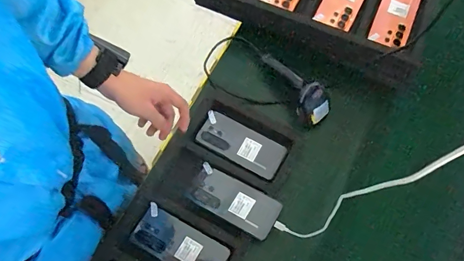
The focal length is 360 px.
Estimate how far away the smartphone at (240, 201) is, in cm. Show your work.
Opposite edges: (193, 177), (274, 224)
Actual span parallel to the image plane ~ 17.2 cm
Apparent span = sqrt((274 - 193)**2 + (224 - 177)**2) = 94 px
Depth = focal length * actual span / apparent span = 360 * 17.2 / 94 = 65.9 cm
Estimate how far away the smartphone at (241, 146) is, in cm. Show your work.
Opposite edges: (203, 123), (280, 166)
Actual span parallel to the image plane ~ 17.4 cm
Apparent span = sqrt((280 - 203)**2 + (166 - 123)**2) = 88 px
Depth = focal length * actual span / apparent span = 360 * 17.4 / 88 = 71.2 cm
